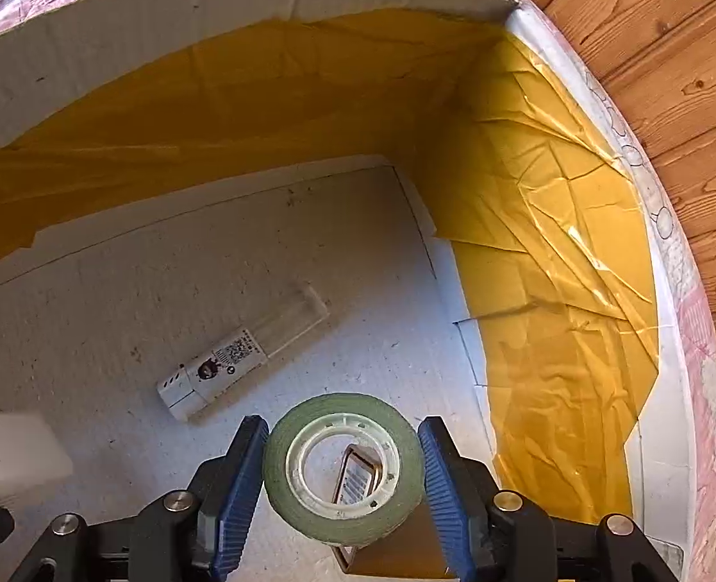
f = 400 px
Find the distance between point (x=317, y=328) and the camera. 17.6 cm
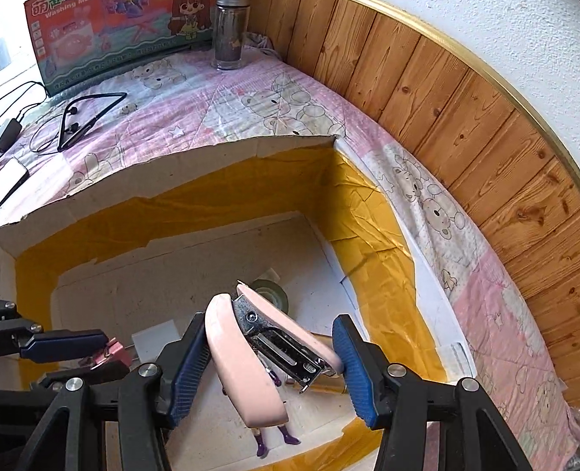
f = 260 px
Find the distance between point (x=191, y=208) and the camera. 21.6 cm
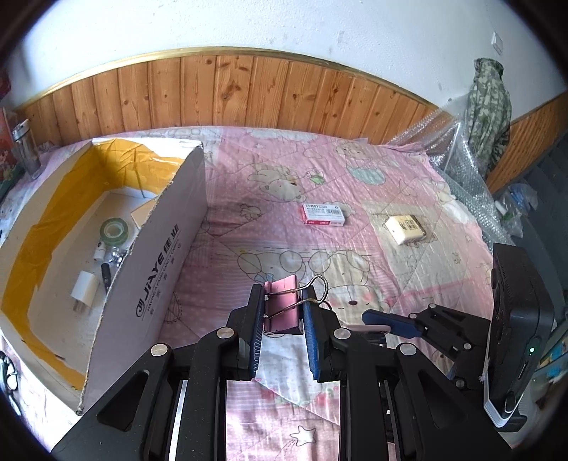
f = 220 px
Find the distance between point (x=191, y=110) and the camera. 48.6 cm
